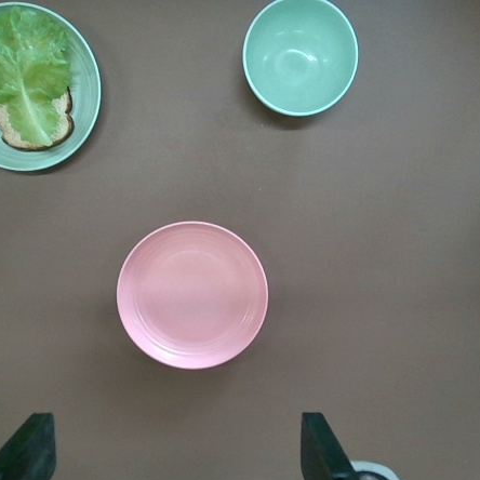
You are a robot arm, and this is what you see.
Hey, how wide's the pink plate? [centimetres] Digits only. 19.7
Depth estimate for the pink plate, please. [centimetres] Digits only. 57.0
